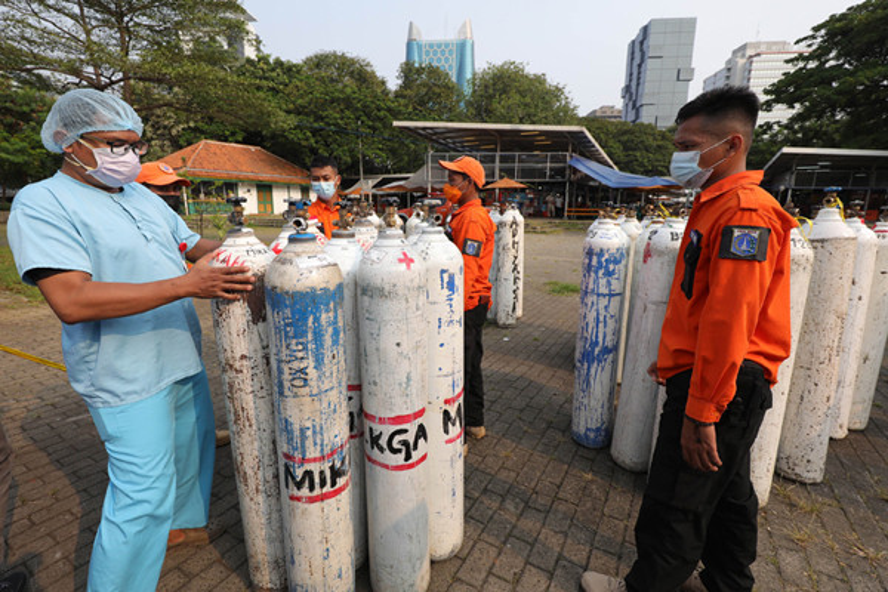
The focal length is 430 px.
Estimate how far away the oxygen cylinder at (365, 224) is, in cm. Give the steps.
Opposite edges: (367, 203), (362, 250)
Actual size ≈ 30.4 cm
Size in pixels = √((367 - 362)² + (250 - 203)²) = 47 px
Depth = focal length · actual size / size in pixels = 430 · 30.4 / 47 = 278.1 cm
